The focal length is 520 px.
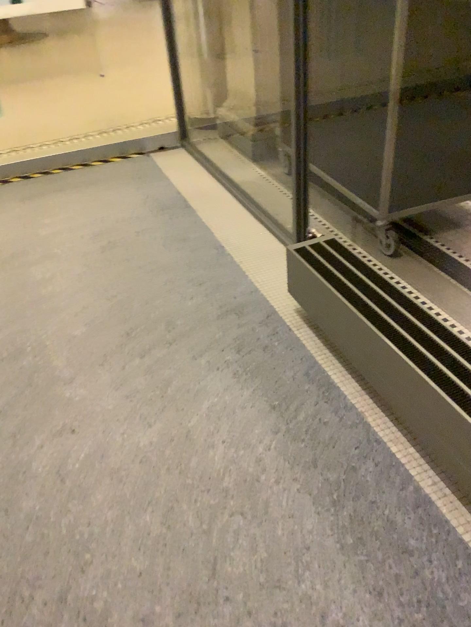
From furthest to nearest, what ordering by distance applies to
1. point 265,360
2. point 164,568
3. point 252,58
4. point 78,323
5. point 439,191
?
point 252,58, point 439,191, point 78,323, point 265,360, point 164,568

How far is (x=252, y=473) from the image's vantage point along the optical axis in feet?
4.86

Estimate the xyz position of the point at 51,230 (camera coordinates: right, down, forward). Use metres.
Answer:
(-1.04, -0.43, 2.94)

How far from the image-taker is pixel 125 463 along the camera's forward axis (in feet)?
5.10

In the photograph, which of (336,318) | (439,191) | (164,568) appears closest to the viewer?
(164,568)

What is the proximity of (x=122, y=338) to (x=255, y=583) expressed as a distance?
110cm

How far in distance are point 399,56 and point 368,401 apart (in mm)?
1321

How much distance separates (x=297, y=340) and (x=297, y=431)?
1.45 feet

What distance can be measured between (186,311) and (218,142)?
2237mm

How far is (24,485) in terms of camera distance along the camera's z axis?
1527mm

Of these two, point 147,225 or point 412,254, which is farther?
point 147,225

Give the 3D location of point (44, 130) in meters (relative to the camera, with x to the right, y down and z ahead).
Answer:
(-1.72, -1.60, 4.70)

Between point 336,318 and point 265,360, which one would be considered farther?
point 265,360

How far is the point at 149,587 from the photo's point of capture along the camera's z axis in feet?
4.07

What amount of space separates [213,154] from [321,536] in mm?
2995

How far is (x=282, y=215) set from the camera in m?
2.78

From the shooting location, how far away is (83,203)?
323cm

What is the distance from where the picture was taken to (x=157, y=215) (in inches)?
117

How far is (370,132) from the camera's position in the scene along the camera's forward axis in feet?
7.42

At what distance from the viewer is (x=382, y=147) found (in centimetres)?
218

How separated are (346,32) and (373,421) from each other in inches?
65.2

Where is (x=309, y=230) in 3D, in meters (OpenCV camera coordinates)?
(0.37, -0.38, 2.55)

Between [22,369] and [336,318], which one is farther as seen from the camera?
[22,369]
